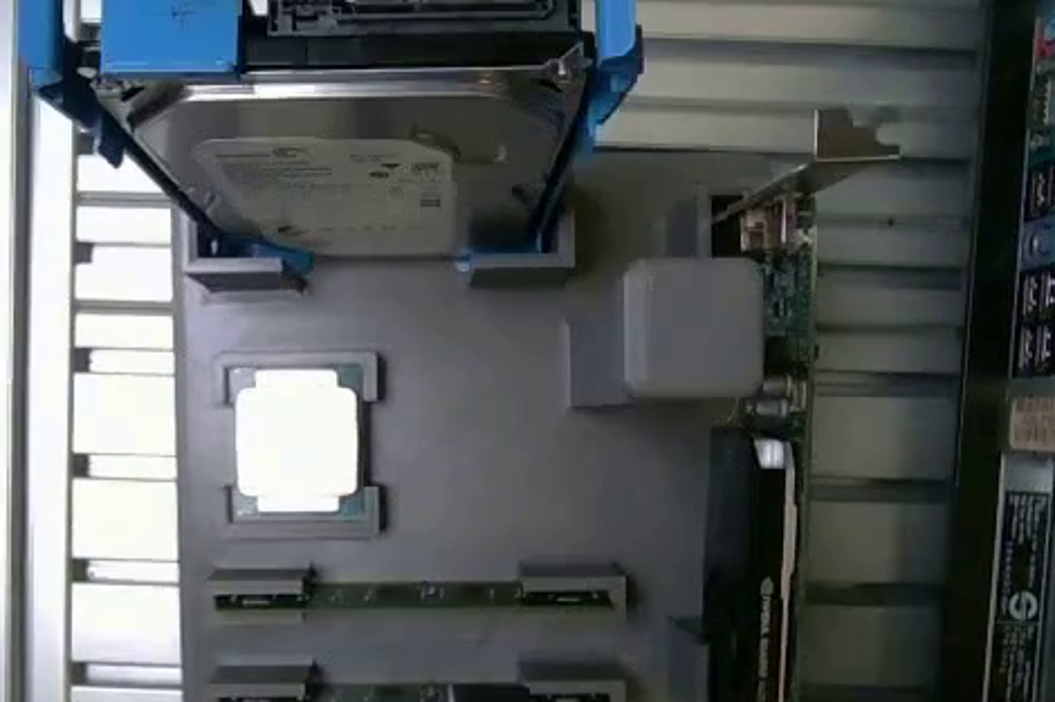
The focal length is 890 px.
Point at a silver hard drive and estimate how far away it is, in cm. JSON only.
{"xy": [355, 158], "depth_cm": 21.0}
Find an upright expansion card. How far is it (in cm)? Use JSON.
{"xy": [757, 566], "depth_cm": 24.8}
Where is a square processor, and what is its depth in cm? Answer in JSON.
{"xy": [297, 445], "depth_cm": 30.8}
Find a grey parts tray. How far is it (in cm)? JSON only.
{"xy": [445, 474], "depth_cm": 32.0}
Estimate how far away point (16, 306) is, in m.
0.331
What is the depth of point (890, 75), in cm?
31.8
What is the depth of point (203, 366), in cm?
32.1
